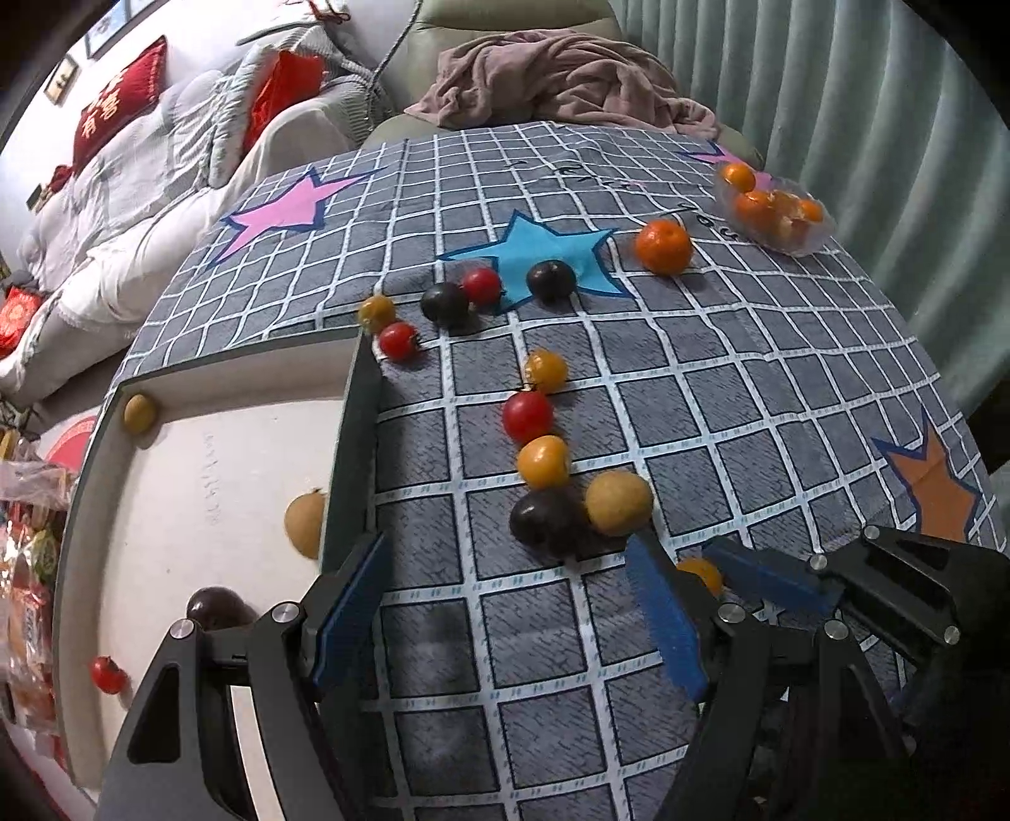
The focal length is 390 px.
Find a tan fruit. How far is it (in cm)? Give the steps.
Location: (618, 504)
Endpoints: (618, 470), (618, 536)
Span in the image = 536 - 470 = 66 px
True span ~ 2.4 cm
Distance from the camera = focal length * true span / span in the image = 390 * 2.4 / 66 = 14.2 cm
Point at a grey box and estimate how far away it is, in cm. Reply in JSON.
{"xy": [353, 442], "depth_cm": 14.8}
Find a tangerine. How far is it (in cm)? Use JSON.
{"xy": [663, 245], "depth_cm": 21.3}
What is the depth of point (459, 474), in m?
0.16
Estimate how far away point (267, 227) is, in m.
0.32
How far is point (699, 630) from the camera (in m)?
0.07
